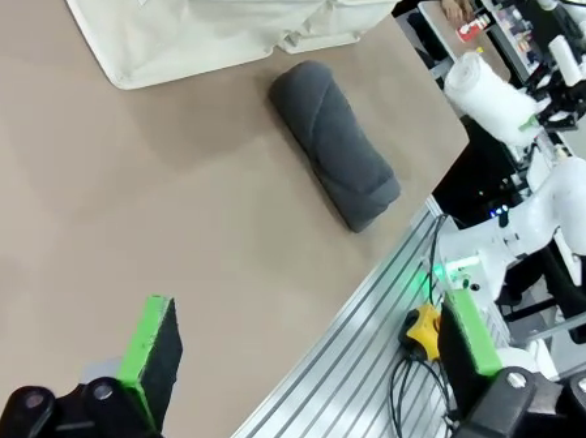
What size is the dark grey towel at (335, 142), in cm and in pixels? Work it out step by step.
Physical size: about 20.8 cm
Edge pixels: (289, 69), (379, 213)
Size in the image = sqrt((379 - 289)^2 + (213 - 69)^2) = 170 px
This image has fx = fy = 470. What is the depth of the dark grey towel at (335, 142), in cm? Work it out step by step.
Depth = focal length * physical size / size in the image = 470 * 20.8 / 170 = 57.5 cm
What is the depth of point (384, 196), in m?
0.56
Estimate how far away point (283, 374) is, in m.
0.42
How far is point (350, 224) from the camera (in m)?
0.59
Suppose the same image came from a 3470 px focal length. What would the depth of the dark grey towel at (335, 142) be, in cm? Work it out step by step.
Depth = focal length * physical size / size in the image = 3470 * 20.8 / 170 = 424.6 cm
